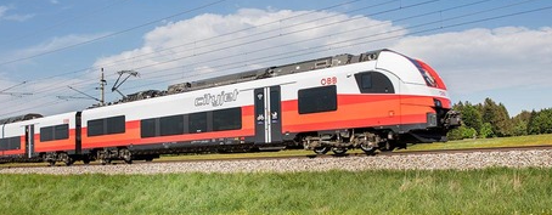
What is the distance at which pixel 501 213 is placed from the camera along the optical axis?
10.2 meters

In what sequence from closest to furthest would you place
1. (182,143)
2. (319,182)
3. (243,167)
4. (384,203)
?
(384,203) < (319,182) < (243,167) < (182,143)

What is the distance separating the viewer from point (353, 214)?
42.4 feet

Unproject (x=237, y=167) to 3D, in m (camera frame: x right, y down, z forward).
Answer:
(-1.65, 2.55, 22.41)

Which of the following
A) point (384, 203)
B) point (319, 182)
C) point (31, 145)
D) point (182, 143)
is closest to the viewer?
point (384, 203)

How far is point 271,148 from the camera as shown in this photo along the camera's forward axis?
22908 millimetres

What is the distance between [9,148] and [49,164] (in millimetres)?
6045

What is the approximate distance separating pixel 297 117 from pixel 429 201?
7.97 m

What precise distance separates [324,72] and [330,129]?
2293mm

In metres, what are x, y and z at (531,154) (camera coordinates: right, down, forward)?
(8.05, 1.50, 16.97)

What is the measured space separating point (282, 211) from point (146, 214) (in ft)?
20.5

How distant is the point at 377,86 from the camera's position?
64.2 feet

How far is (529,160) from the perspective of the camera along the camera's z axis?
16880mm

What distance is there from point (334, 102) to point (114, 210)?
1009cm

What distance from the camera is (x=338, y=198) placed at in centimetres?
1645

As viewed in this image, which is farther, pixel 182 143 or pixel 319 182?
pixel 182 143

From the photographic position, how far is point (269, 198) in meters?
17.9

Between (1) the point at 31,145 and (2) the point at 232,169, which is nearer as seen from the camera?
(2) the point at 232,169

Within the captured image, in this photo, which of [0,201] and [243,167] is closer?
[243,167]

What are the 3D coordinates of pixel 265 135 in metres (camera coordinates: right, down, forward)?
(-0.45, 1.21, 22.66)

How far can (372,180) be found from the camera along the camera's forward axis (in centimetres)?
1732

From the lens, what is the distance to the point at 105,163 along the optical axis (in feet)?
106

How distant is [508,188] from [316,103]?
818 centimetres
